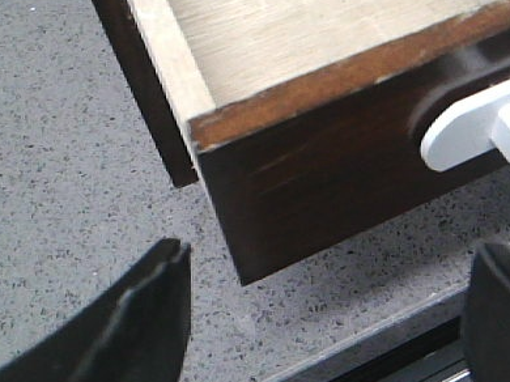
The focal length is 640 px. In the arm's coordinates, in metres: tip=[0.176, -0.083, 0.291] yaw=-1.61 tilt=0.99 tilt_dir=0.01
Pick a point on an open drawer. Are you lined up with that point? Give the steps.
Open drawer: pixel (302, 168)
Going straight down, the gripper lands: below the image
Offset right in the image ≈ -0.007 m
Offset up in the image ≈ 0.037 m
Image right, in the arm's axes = (cos(yaw), sin(yaw)) = (cos(-1.61), sin(-1.61)) = (-0.039, -0.999)
Image up, in the arm's axes = (-sin(yaw), cos(yaw)) = (0.999, -0.039)
Move = offset right × image right + offset up × image up = -0.007 × (-0.039, -0.999) + 0.037 × (0.999, -0.039) = (0.037, 0.006) m
New position = tip + move = (0.176, -0.083) + (0.037, 0.006) = (0.213, -0.077) m
Length of the move = √(0.037² + 0.006²) = 0.037 m
Lined up (within 0.02 m)? 0.037 ≥ 0.02, so no
